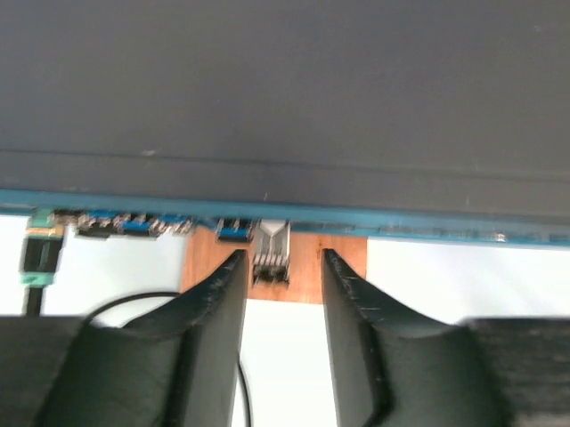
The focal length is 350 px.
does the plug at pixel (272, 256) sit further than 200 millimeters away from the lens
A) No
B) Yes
A
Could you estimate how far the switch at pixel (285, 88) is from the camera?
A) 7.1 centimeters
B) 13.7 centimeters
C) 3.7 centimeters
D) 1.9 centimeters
B
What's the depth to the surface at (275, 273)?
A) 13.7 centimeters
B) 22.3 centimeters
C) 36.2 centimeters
A
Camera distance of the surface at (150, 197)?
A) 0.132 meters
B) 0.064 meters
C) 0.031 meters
A
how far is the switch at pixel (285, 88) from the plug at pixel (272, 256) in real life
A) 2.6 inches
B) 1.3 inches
A
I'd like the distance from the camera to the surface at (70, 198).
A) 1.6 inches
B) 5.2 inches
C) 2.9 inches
B
